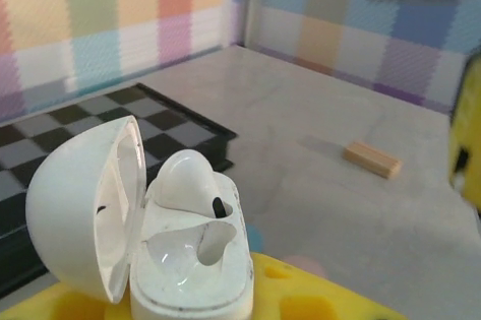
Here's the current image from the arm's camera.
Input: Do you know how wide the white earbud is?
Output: 1.3 cm.
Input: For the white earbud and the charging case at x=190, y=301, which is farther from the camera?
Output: The white earbud.
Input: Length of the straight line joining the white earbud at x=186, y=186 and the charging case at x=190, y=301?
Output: 2.7 cm.
